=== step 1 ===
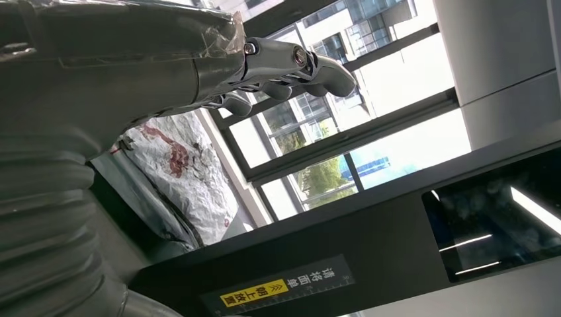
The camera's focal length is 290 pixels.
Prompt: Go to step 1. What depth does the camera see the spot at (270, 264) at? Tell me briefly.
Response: 37.4 centimetres from the camera.

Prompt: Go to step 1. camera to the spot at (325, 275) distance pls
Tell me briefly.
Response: About 37.4 centimetres from the camera.

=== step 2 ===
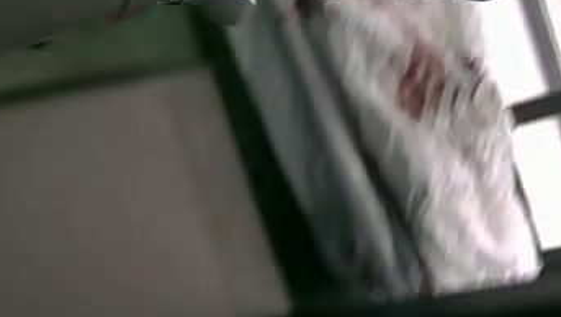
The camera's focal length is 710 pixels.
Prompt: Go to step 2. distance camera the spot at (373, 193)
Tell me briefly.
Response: Around 47.9 centimetres.

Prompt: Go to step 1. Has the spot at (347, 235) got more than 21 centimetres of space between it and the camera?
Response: yes

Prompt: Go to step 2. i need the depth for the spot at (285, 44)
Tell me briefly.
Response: The depth is 47.4 centimetres.

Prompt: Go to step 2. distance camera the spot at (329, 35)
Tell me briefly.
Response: 46.6 centimetres, roughly.

